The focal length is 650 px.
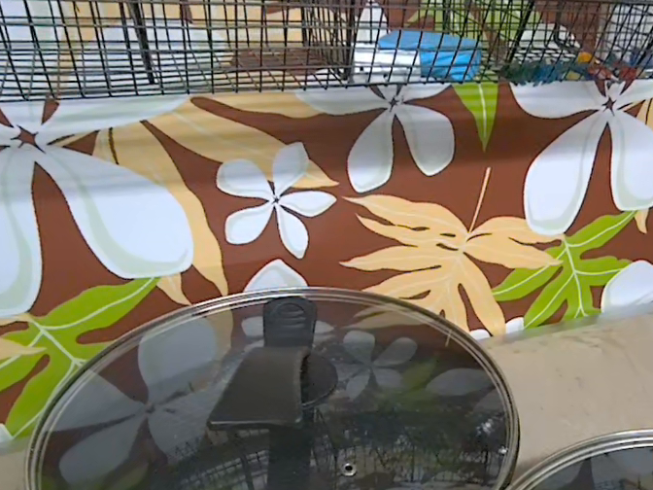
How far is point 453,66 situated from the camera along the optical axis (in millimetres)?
435

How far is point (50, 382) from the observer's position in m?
0.607

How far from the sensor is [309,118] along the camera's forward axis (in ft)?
1.886

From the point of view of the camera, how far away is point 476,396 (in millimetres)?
457

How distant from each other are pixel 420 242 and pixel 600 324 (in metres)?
0.235

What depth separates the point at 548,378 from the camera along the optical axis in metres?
0.602

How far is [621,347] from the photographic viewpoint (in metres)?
0.643

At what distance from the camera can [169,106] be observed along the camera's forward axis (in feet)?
1.796

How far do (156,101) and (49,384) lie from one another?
9.65 inches

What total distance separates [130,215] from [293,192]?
0.128 m

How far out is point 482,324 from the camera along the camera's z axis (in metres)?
0.702

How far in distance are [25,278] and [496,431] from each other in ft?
1.242

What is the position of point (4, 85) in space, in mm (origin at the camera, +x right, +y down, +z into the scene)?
(-201, -91, 508)

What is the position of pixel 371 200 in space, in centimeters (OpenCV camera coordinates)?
(4.7, -3.5, 61.7)

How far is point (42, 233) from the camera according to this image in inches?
22.04

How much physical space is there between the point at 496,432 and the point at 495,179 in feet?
0.959

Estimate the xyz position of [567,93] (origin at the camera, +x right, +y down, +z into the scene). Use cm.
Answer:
(23.7, -13.7, 62.5)
